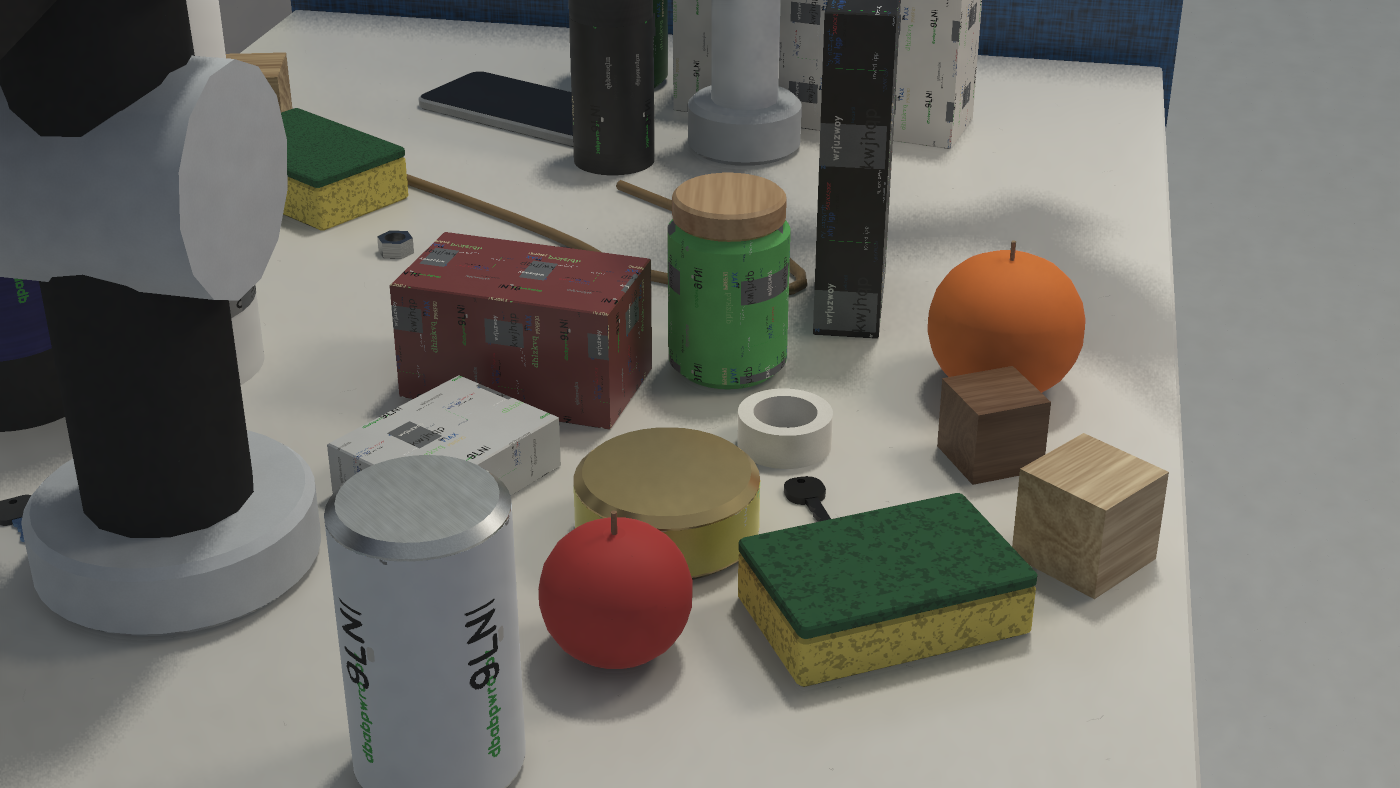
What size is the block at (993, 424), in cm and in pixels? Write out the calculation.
Real size ≈ 5.6 cm
Edge pixels: (938, 434), (1049, 415)
Size in pixels = √((1049 − 938)² + (434 − 415)²) = 113 px
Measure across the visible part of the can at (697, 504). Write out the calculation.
Real size ≈ 8.6 cm
Edge pixels: (587, 455), (758, 531)
Size in pixels = √((758 − 587)² + (531 − 455)²) = 187 px
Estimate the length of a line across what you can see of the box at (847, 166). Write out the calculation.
Real size ≈ 3.8 cm
Edge pixels: (819, 165), (890, 169)
Size in pixels = √((890 − 819)² + (169 − 165)²) = 71 px
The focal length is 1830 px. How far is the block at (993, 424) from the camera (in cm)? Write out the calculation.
Depth = focal length × real size / size in pixels = 1830 × 5.6 / 113 = 90.7 cm
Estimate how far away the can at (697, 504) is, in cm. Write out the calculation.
Depth = focal length × real size / size in pixels = 1830 × 8.6 / 187 = 84.2 cm
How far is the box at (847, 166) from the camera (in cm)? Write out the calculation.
Depth = focal length × real size / size in pixels = 1830 × 3.8 / 71 = 97.9 cm
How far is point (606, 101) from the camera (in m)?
1.201
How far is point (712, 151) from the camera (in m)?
1.241
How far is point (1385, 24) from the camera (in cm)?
429.1
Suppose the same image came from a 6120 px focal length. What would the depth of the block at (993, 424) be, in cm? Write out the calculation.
Depth = focal length × real size / size in pixels = 6120 × 5.6 / 113 = 303.3 cm
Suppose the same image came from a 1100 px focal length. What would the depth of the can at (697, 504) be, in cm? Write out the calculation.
Depth = focal length × real size / size in pixels = 1100 × 8.6 / 187 = 50.6 cm
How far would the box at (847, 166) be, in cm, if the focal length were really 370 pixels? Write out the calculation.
Depth = focal length × real size / size in pixels = 370 × 3.8 / 71 = 19.8 cm
